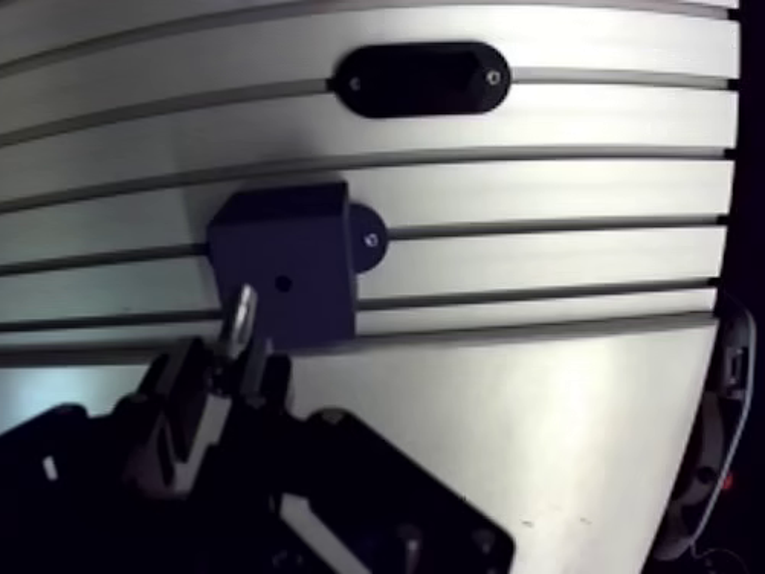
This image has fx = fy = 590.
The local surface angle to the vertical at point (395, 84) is 87 degrees.
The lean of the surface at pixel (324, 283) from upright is 89 degrees.
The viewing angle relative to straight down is 23 degrees.
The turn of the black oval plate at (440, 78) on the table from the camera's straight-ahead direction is 89 degrees.
